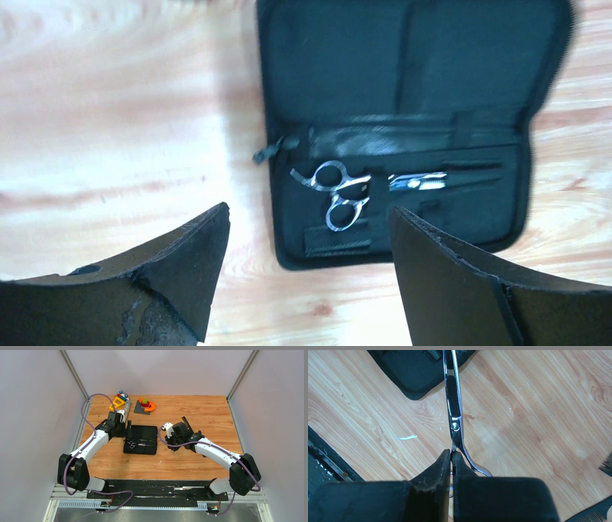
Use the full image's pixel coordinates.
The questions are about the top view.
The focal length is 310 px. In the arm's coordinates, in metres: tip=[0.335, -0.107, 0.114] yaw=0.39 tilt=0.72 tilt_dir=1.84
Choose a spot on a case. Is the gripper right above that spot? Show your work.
Case: at (404, 94)
Where the gripper would land: (295, 175)
Offset right in the image ~ 0.084 m
Offset up in the image ~ 0.064 m
Image right, in the arm's axes = (cos(yaw), sin(yaw)) = (cos(0.39), sin(0.39)) = (0.925, 0.380)
Image up, in the arm's axes = (-sin(yaw), cos(yaw)) = (-0.380, 0.925)
Move = offset right * image right + offset up * image up = 0.084 * (0.925, 0.380) + 0.064 * (-0.380, 0.925) = (0.053, 0.091) m
Goal = tip + move = (0.335, -0.107) + (0.053, 0.091) = (0.388, -0.016) m
Distance to move = sqrt(0.053**2 + 0.091**2) = 0.105 m
Lined up (within 0.02 m)? 0.105 >= 0.02, so no
